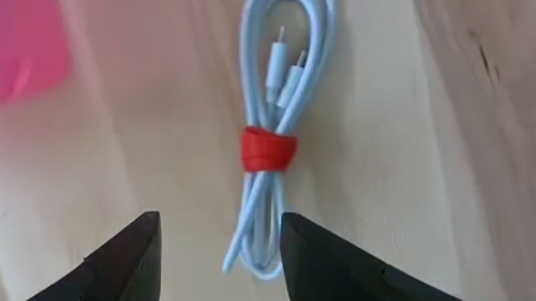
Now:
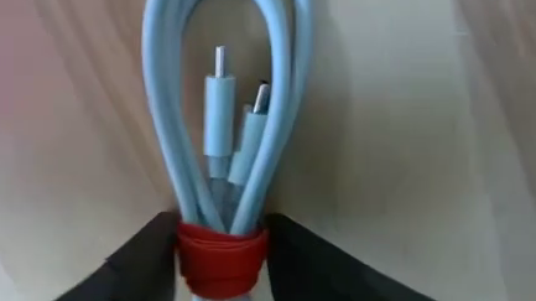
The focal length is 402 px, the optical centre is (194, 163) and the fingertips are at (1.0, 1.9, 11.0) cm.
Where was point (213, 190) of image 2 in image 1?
[267, 110]
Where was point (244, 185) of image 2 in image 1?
[286, 108]
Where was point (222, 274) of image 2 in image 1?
[266, 152]
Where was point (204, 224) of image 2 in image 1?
[259, 127]
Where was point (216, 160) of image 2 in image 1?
[271, 91]
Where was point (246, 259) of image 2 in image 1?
[282, 147]
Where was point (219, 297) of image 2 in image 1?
[262, 169]
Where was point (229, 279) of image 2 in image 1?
[270, 157]
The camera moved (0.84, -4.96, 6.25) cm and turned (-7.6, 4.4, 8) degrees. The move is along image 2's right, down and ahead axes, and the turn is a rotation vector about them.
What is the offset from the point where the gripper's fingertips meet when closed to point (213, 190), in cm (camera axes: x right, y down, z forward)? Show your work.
Same point in image 1: (267, 110)
Lens distortion: small
Corrected for the turn = (267, 110) rotated by (7.6, -4.4, -8) degrees = (225, 48)
Parallax in y = 48 − 190 = -142 px
Pixels from centre = 48 − 163 = -115 px
Depth = (focal length × move down − pixels from centre × move ahead) / parallax = (402 × (-4.96) − (-115) × 6.25) / (-142) = (-1993.92 − (-718.75)) / (-142) = -1275.17 / (-142) = 9.0 cm
Right of the camera = (x − centre x) × depth / focal length = (213 − 194) × 9.0 / 402 = 0.4 cm
Down from the camera = (y − centre y) × depth / focal length = (190 − 163) × 9.0 / 402 = 0.6 cm
From the fingertips = (right, down, depth) − fingertips = (0.4, 0.6, 9.0) − (1.0, 1.9, 11.0) = (-0.6, -1.3, -2.0) cm
Between the fingers? no
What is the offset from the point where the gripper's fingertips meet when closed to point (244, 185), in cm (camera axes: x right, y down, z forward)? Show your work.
Same point in image 1: (286, 108)
Lens distortion: small
Corrected for the turn = (286, 108) rotated by (7.6, -4.4, -8) degrees = (244, 43)
Parallax in y = 43 − 185 = -142 px
Pixels from centre = 43 − 163 = -120 px
Depth = (focal length × move down − pixels from centre × move ahead) / parallax = (402 × (-4.96) − (-120) × 6.25) / (-142) = (-1993.92 − (-750)) / (-142) = -1243.92 / (-142) = 8.8 cm
Right of the camera = (x − centre x) × depth / focal length = (244 − 194) × 8.8 / 402 = 1.1 cm
Down from the camera = (y − centre y) × depth / focal length = (185 − 163) × 8.8 / 402 = 0.5 cm
From the fingertips = (right, down, depth) − fingertips = (1.1, 0.5, 8.8) − (1.0, 1.9, 11.0) = (0.1, -1.4, -2.2) cm
Between the fingers? no
